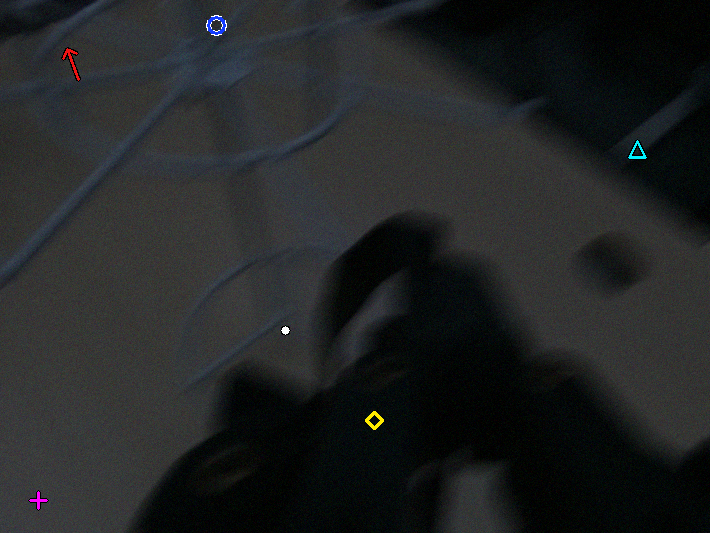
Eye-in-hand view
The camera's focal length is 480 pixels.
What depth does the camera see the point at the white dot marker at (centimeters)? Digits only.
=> 33.7
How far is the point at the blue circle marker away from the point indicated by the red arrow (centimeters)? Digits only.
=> 14.5
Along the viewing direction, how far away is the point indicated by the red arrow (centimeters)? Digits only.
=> 49.6
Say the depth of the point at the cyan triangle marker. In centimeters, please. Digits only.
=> 131.7
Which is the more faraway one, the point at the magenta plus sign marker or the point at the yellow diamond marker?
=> point at the magenta plus sign marker
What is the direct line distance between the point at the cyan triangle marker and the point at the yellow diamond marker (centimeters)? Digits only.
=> 153.4
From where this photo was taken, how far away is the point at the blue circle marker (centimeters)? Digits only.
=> 52.5
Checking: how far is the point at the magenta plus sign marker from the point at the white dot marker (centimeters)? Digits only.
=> 16.3
